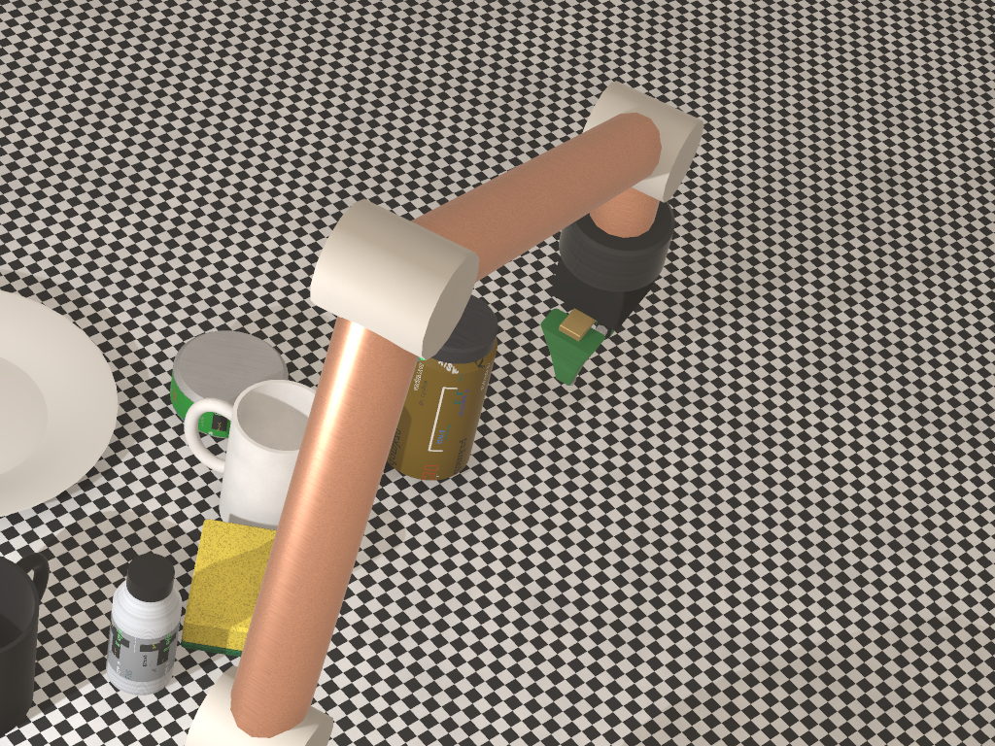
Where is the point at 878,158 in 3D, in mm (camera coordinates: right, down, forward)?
(340, -191, 2118)

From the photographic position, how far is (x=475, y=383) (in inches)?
66.21

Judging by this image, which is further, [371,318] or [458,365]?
[458,365]

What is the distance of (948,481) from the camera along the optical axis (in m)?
1.849

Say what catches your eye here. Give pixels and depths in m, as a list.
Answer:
- mug [250,461]: 1.626 m

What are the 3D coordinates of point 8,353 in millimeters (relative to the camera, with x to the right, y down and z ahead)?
(-362, -15, 1758)

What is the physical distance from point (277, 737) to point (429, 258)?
12.79 inches

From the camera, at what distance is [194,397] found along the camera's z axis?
1723 mm

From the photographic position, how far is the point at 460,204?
49.33 inches

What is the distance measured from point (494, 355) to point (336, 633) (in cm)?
22.6

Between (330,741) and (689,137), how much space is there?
463 millimetres

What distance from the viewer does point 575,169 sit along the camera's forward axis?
54.68 inches

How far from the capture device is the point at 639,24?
219.5cm

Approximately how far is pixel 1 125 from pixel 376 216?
33.52 inches

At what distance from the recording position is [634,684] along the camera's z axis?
1654 mm

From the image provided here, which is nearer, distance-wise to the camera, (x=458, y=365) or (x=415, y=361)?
(x=415, y=361)

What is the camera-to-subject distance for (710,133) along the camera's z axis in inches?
82.69

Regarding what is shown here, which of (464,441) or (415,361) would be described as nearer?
(415,361)
